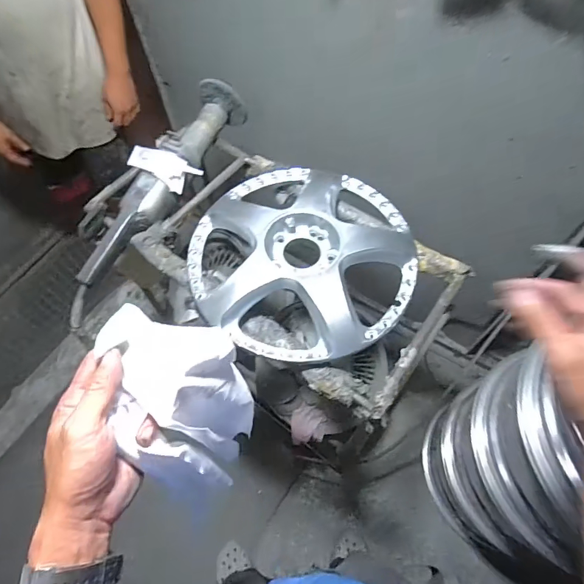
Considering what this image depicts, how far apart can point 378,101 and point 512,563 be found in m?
1.207

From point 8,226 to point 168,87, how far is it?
0.833m

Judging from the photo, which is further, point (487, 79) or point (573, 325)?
point (487, 79)

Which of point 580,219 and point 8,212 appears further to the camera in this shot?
point 8,212

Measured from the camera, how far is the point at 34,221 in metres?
1.503

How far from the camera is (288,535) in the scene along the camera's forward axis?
1.162 metres

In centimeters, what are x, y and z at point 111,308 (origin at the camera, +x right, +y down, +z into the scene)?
(-68.9, 6.4, 152.3)

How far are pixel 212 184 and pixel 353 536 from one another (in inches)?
40.96

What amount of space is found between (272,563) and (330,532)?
0.604ft

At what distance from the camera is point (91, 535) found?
0.311 metres

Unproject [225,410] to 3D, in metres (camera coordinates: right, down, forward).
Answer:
(-0.069, 0.124, 0.418)

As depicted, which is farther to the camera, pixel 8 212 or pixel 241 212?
pixel 8 212

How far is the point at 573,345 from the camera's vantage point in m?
0.312

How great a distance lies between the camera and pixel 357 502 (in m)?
1.188

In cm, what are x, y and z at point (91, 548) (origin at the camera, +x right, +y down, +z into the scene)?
(-15.6, 19.9, 31.1)

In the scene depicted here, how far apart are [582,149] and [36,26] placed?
1.151 m

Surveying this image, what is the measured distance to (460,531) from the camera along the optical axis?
3.713 ft

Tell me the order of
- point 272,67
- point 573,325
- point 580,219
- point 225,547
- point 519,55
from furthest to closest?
point 225,547, point 272,67, point 580,219, point 519,55, point 573,325

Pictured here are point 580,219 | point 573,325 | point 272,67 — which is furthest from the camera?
point 272,67

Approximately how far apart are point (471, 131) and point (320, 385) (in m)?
0.599

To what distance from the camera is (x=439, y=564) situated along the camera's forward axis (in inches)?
43.53

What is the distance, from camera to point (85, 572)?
301mm

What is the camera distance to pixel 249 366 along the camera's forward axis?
3.772 ft
